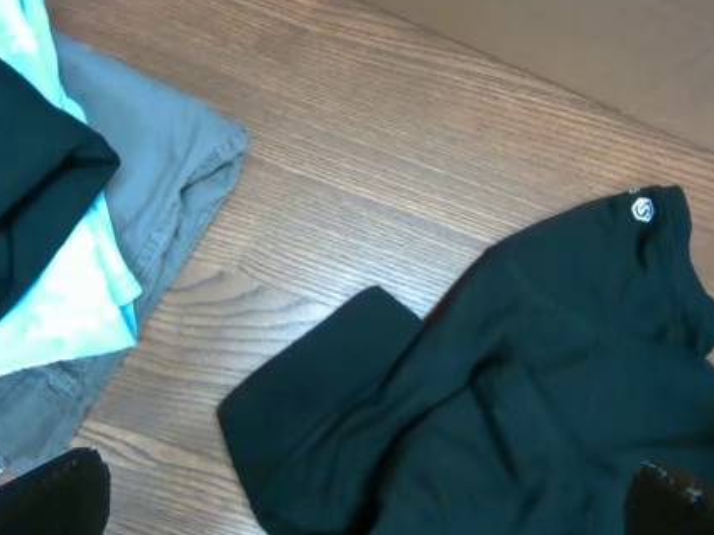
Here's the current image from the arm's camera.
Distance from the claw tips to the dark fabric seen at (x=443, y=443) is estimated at 30.6 cm.
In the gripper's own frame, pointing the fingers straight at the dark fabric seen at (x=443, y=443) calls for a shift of 5.0 cm right and 19.7 cm down.
